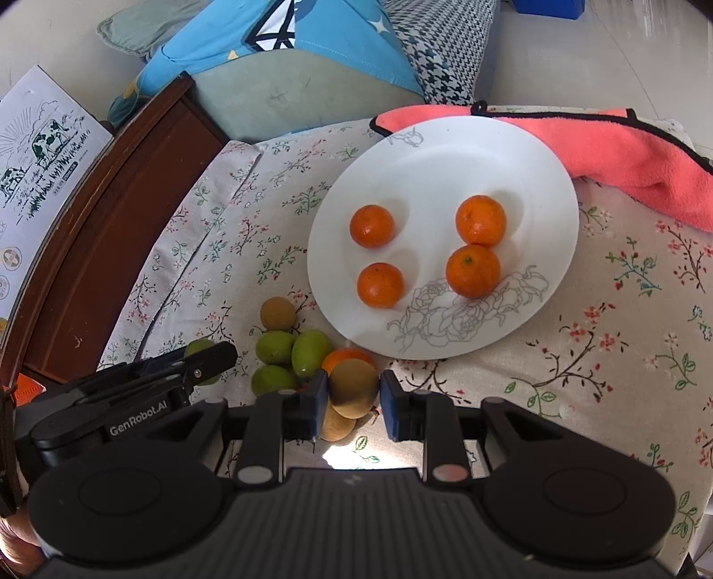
How far is the white plate at (534, 186) from me, looking through this camera? It's 19.2 cm away.
What is the Euclidean distance between the white plate at (534, 186) and the brown kiwi at (353, 387)? About 17.7 cm.
What distance is the spot at (628, 281) from the camera at? That's 15.5 cm.
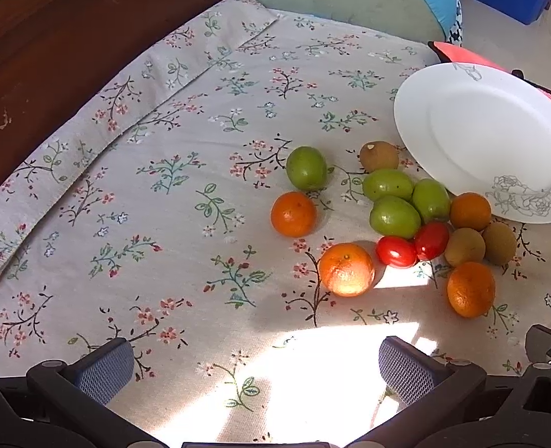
How far is the spot at (496, 148) from me, looking through this camera? It's 30.2 cm away.
What is the Euclidean distance between the spot at (403, 64) and the spot at (496, 148)? About 16.4 cm.
What distance is the spot at (22, 229) from the camera at? That's 25.5 cm.
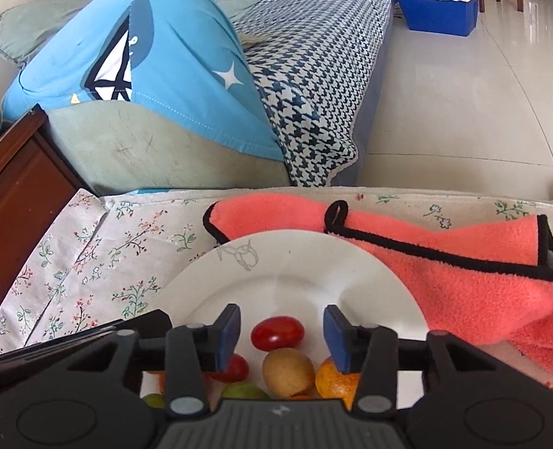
How far is the spot at (550, 297) from me, looking through this camera? It's 10.9 cm away.
What is the Euclidean distance between the red tomato at (278, 333) and the coral towel at (477, 275)? About 10.9 cm.
What distance is the spot at (389, 199) from the camera at? That's 24.5 cm.
